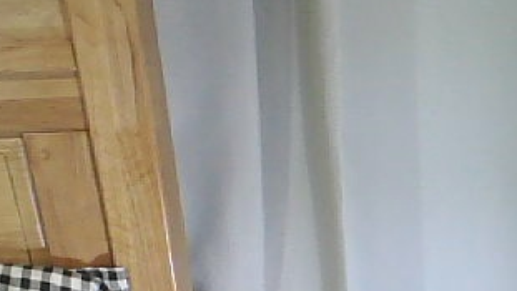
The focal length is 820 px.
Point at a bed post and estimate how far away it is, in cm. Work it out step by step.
Location: (125, 162)
Opposite edges: (97, 172), (174, 160)
Apparent size = sqrt((174 - 97)^2 + (172 - 160)^2) = 78 px
Real size ≈ 7.6 cm
Distance from the camera = focal length * real size / apparent size = 820 * 7.6 / 78 = 79.9 cm
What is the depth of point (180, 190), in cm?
84.6
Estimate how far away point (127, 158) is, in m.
0.777
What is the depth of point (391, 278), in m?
0.907
